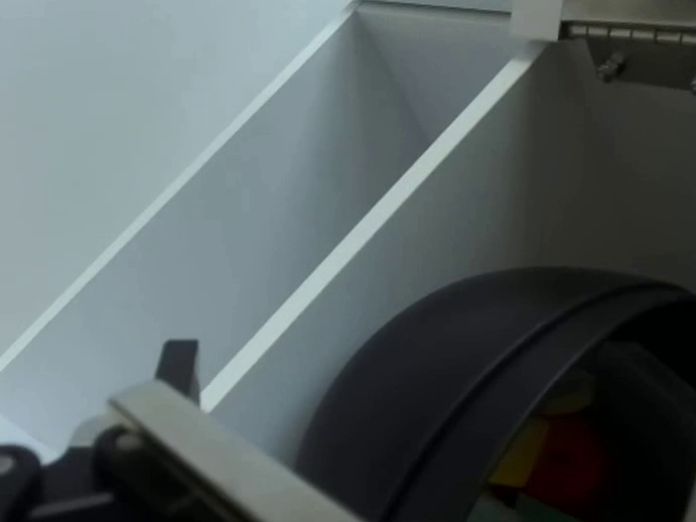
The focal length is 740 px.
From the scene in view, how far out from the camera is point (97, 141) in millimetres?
358

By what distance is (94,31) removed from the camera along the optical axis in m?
0.340

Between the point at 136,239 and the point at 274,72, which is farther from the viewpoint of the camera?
the point at 274,72

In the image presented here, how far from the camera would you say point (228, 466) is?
0.094m

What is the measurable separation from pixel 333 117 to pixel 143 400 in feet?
0.852

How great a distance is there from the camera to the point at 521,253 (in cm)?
29.1

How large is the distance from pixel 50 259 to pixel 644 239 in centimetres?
27.5

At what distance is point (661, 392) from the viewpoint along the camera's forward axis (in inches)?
5.75

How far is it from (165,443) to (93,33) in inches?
11.51

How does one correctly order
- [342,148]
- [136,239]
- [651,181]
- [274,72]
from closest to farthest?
[651,181], [136,239], [342,148], [274,72]

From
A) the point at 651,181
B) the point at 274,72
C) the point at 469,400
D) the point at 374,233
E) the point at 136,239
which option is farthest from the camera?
the point at 274,72

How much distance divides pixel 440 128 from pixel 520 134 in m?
0.115

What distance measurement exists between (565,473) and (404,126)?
182 mm

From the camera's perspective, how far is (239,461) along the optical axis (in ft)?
0.314

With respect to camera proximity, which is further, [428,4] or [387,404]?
[428,4]

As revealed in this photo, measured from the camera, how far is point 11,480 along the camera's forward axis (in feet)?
0.306

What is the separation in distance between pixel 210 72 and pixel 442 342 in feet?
0.753

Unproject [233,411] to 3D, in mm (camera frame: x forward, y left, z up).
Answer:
(232, 37, -48)

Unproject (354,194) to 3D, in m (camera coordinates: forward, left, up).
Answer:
(0.377, -0.002, 0.033)

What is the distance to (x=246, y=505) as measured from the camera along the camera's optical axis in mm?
86

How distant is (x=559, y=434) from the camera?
0.294m

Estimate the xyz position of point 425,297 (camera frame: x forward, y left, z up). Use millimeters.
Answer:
(245, -25, -12)

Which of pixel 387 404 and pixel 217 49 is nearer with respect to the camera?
pixel 387 404
